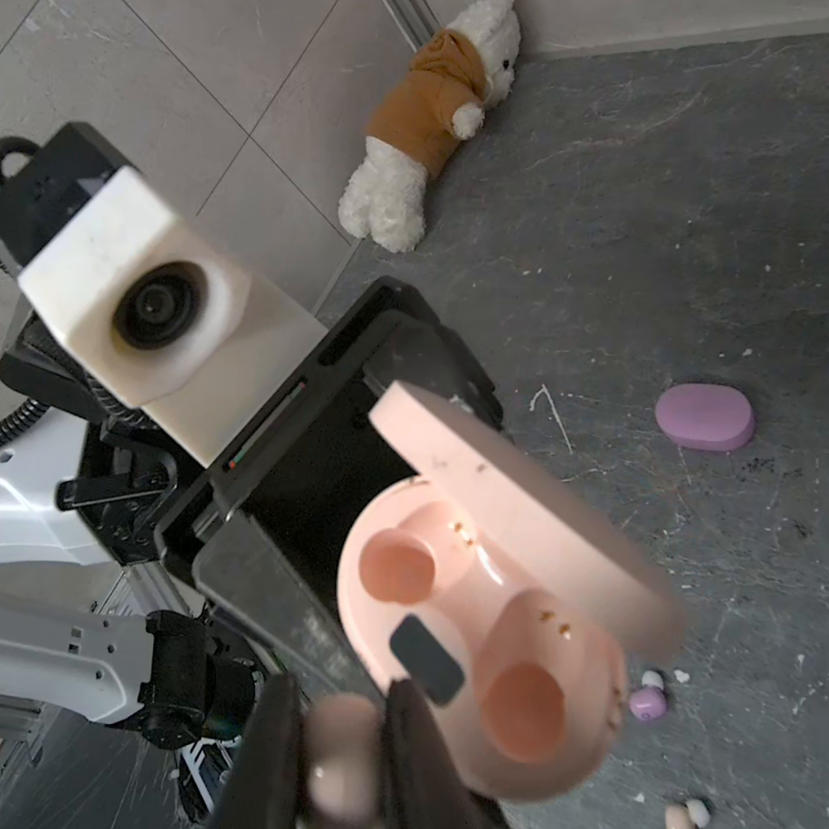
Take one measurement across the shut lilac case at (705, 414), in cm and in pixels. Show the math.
Actual size ≈ 4.5 cm
Edge pixels: (703, 451), (708, 382)
Apparent size = sqrt((708 - 703)^2 + (451 - 382)^2) = 69 px
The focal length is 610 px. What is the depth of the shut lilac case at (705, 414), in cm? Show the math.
Depth = focal length * actual size / apparent size = 610 * 4.5 / 69 = 39.8 cm
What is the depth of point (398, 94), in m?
0.74
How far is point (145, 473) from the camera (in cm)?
25.5
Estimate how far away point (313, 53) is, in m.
0.79
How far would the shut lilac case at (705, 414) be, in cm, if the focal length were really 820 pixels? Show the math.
Depth = focal length * actual size / apparent size = 820 * 4.5 / 69 = 53.5 cm
